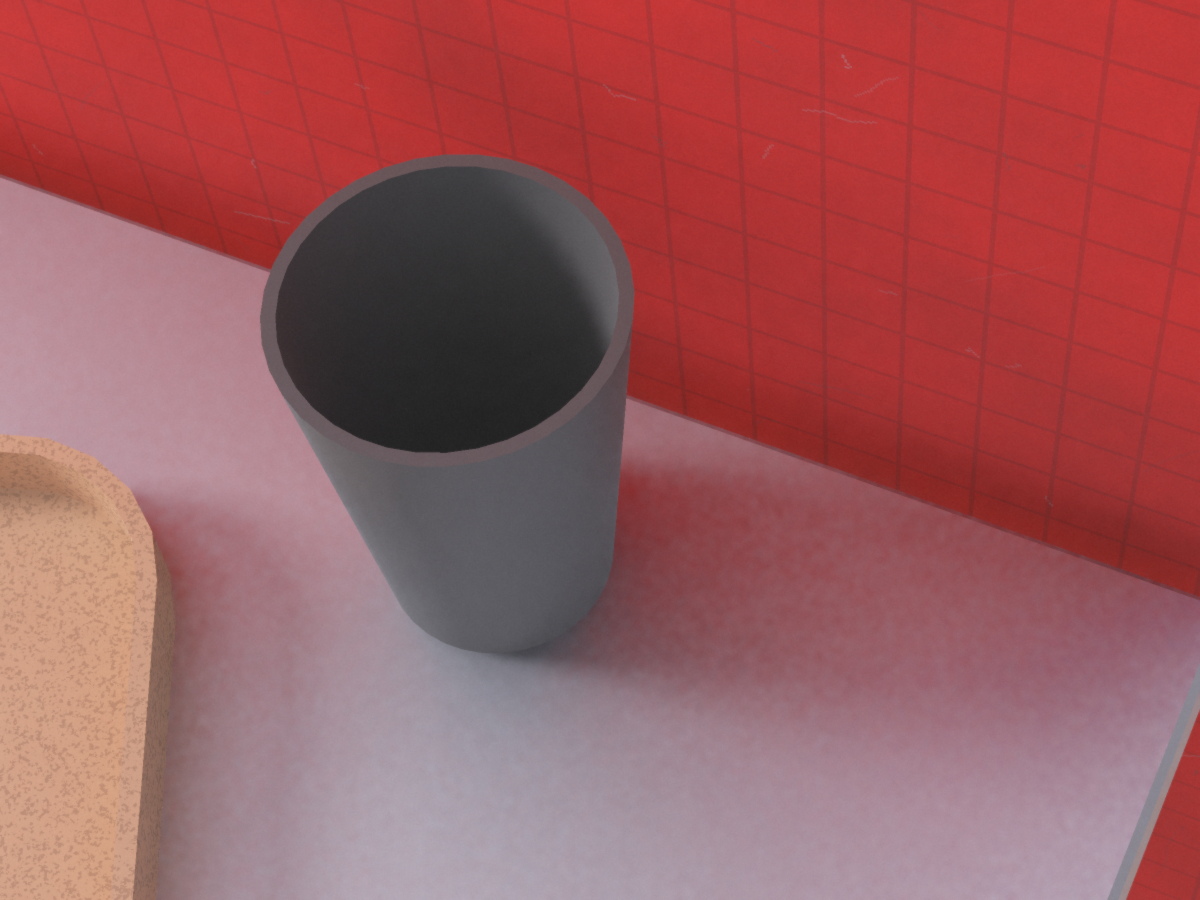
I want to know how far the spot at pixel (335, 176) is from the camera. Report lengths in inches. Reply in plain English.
Close to 25.4 in.

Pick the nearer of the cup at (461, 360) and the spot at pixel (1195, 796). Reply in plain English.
The nearer one is the cup at (461, 360).

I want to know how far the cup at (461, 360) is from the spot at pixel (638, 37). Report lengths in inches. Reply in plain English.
~3.5 in

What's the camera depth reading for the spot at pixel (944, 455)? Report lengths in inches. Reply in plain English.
Roughly 24.8 in from the viewpoint.

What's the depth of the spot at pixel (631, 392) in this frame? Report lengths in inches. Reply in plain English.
26.4 in.

